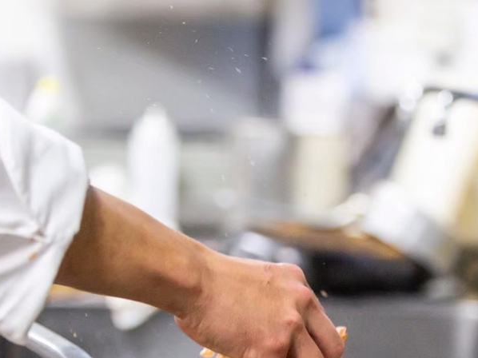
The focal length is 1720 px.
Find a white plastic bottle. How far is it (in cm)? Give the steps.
Position in the image: (154, 166)
Edge pixels: (151, 105), (160, 221)
Span in pixels = √((160 - 151)² + (221 - 105)²) = 116 px
Real span ≈ 17.2 cm
Depth = focal length × real span / span in pixels = 1720 × 17.2 / 116 = 255.0 cm
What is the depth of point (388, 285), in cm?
223.5
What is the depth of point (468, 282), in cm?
238.1
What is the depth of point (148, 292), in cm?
122.0
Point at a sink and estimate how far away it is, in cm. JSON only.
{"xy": [369, 344], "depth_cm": 218.0}
